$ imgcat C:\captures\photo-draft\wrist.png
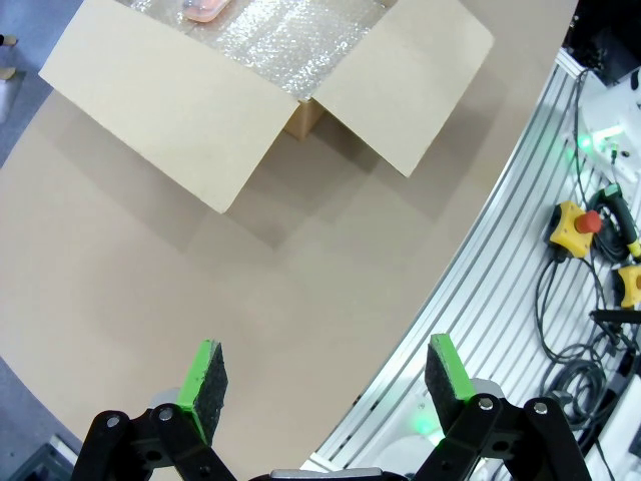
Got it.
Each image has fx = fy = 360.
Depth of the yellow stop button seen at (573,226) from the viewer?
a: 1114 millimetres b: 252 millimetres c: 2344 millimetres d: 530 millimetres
d

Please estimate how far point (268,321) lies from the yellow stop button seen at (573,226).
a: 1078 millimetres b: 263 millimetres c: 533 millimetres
c

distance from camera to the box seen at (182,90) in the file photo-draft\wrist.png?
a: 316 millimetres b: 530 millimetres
a

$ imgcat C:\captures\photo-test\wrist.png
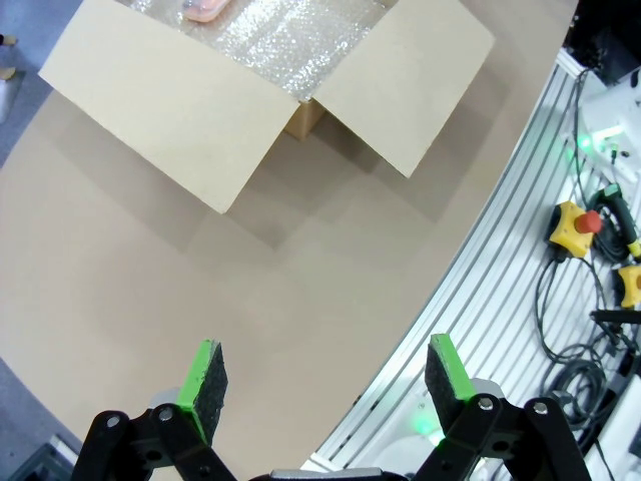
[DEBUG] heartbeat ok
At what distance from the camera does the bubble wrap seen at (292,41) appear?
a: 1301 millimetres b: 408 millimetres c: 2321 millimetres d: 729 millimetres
b

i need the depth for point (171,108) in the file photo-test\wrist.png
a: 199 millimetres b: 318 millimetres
b

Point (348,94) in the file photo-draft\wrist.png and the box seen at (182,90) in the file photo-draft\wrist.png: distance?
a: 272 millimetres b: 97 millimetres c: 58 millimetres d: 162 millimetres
d

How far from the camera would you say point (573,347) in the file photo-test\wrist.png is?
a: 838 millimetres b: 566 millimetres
b

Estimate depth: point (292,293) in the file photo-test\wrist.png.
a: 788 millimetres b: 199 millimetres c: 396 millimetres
c

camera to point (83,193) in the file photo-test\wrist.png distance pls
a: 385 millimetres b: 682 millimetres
a

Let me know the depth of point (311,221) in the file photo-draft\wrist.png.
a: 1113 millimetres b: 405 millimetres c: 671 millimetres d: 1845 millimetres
b

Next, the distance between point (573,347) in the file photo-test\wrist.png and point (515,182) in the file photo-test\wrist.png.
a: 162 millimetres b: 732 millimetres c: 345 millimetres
c

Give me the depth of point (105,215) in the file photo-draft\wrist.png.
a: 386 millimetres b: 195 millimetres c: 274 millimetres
a

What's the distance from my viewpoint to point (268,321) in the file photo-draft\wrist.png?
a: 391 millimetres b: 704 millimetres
a

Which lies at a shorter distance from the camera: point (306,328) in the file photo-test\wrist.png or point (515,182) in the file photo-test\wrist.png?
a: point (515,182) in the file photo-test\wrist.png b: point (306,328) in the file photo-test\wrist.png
b

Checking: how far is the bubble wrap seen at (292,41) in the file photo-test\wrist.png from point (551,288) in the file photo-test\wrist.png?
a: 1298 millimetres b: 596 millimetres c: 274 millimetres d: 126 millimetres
b

